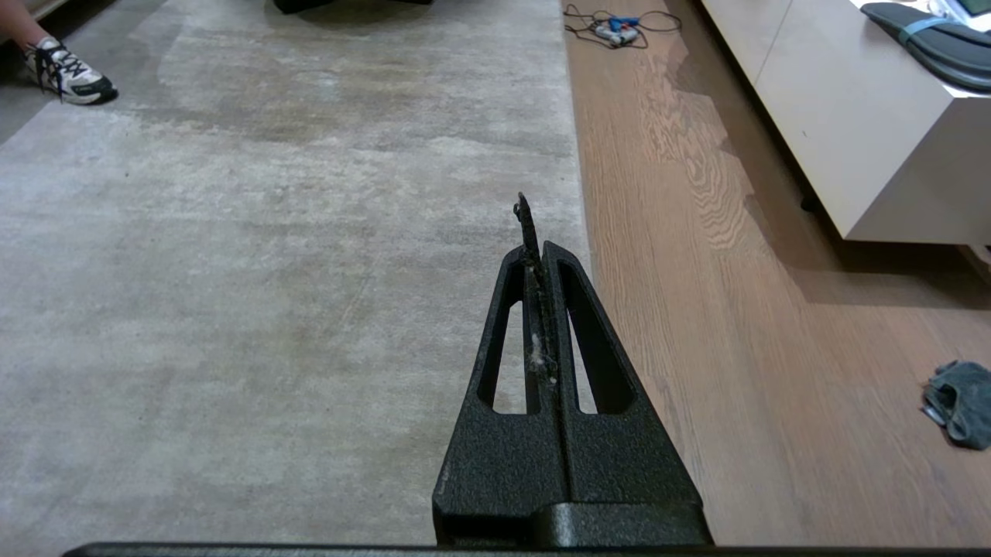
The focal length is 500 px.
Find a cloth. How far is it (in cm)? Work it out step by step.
Position in the image: (960, 401)
Edges: (955, 360), (955, 445)
Size in the image = 445 - 360 = 85 px
Physical size: about 14.8 cm
Depth = focal length * physical size / size in the image = 500 * 14.8 / 85 = 87.1 cm
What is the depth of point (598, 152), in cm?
128.0
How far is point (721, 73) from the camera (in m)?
1.573
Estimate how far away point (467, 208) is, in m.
1.117
